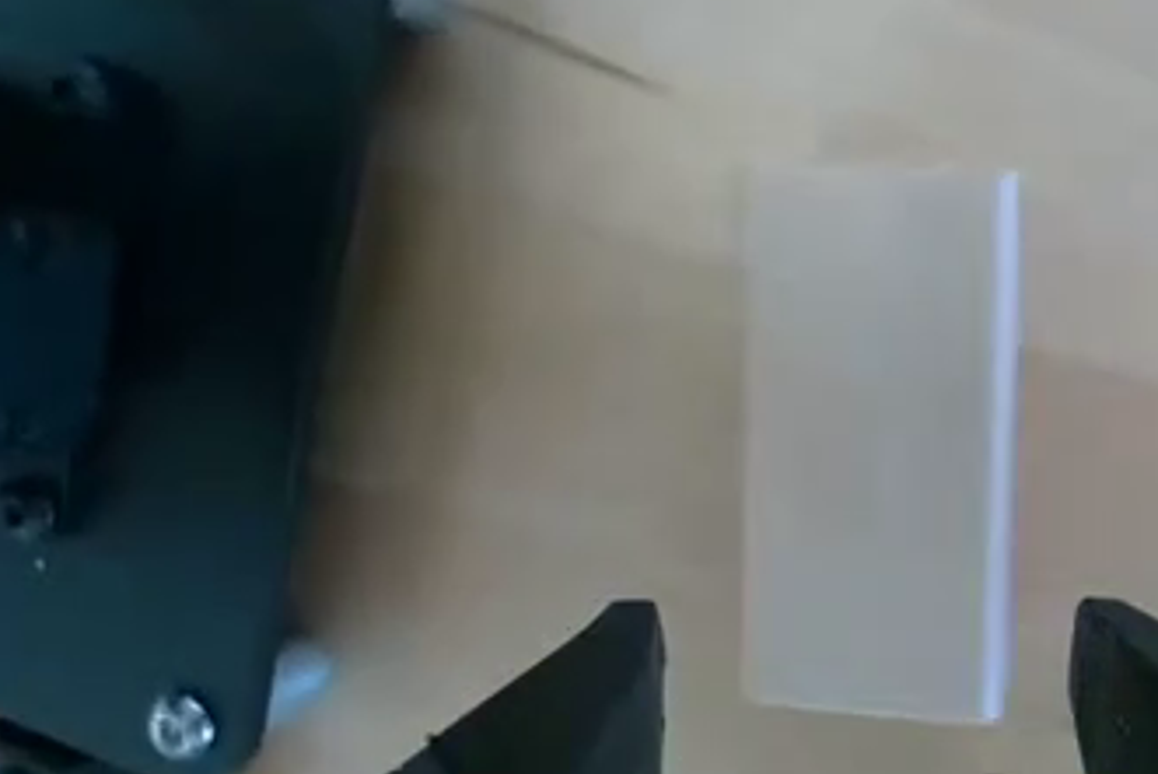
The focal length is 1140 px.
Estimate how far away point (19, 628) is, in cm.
17.0
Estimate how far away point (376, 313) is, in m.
0.174
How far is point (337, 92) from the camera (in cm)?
14.5
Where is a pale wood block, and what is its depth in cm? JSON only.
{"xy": [883, 243], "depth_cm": 15.1}
